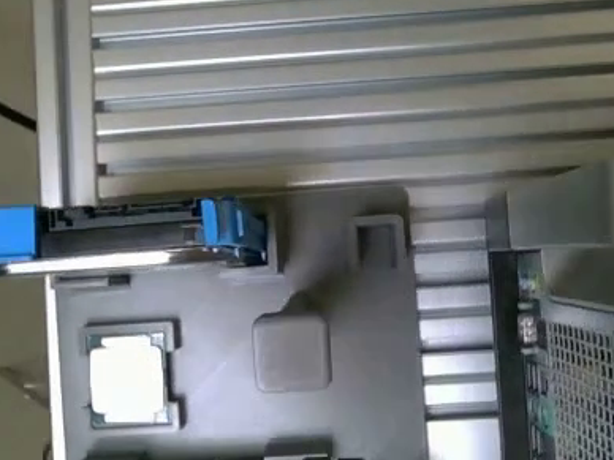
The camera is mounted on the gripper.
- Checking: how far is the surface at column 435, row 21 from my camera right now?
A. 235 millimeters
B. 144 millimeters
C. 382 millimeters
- C
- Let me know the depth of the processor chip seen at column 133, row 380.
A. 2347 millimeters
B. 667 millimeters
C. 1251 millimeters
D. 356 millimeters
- D
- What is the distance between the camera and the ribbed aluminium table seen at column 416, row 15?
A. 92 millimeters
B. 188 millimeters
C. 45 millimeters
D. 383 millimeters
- D
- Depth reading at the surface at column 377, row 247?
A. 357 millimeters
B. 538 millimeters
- A
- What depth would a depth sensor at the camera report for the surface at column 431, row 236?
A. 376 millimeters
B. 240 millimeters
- A
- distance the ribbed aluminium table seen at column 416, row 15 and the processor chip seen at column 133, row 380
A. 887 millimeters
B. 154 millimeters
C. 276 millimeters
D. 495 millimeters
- C
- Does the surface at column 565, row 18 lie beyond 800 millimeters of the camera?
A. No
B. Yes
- A
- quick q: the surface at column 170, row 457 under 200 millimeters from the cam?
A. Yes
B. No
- B
